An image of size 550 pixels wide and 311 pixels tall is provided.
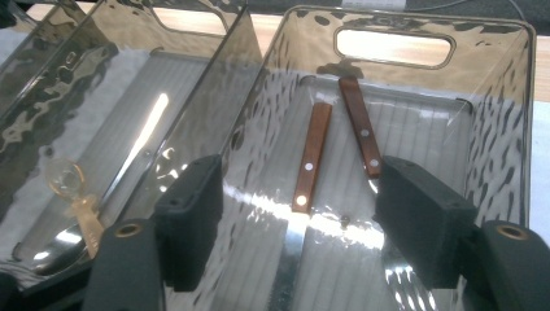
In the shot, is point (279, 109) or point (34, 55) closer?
point (279, 109)

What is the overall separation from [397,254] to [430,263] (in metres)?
0.134

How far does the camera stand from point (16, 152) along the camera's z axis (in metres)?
0.234

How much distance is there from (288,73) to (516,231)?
201 millimetres

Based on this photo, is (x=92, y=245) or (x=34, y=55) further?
(x=34, y=55)

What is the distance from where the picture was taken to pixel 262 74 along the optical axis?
196 mm

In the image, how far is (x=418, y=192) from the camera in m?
0.078

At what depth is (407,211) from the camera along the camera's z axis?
0.083 metres

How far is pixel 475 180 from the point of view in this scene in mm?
189

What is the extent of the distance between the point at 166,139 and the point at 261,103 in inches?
2.75

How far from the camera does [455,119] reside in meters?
0.230

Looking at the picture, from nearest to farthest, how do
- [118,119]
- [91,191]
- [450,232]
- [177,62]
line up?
[450,232]
[91,191]
[118,119]
[177,62]

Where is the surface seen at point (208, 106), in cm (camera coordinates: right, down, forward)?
(-5.0, -3.7, 21.1)

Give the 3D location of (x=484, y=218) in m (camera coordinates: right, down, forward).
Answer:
(0.120, 0.036, 0.160)

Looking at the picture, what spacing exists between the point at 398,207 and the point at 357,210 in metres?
0.129

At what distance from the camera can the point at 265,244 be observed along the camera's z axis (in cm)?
21.3

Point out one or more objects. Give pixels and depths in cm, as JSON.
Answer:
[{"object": "translucent amber spoon", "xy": [74, 195], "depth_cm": 25.8}]

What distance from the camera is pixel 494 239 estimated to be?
0.201ft
